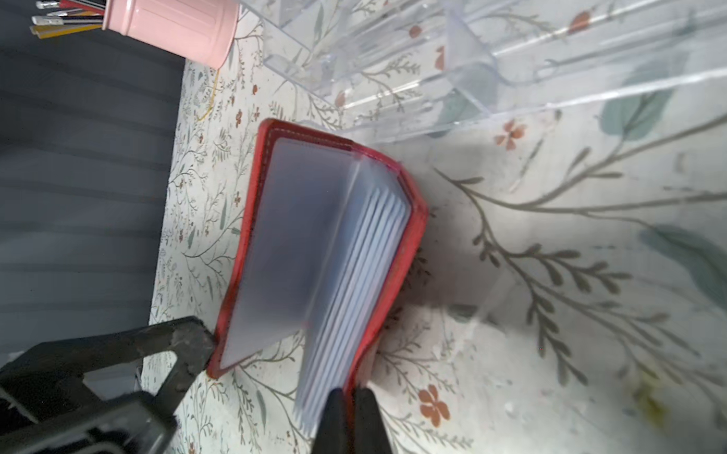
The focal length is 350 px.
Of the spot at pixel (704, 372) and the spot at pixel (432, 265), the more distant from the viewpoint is the spot at pixel (432, 265).
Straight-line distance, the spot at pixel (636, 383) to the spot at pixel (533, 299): 0.031 m.
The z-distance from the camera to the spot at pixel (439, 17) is 0.155 m.
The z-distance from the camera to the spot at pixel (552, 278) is 0.113 m.
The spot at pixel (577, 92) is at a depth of 0.110 m.
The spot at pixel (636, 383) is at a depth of 0.096 m.
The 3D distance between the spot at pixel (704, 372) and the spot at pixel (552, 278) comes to 0.038 m.
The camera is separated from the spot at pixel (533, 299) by 0.117 m.
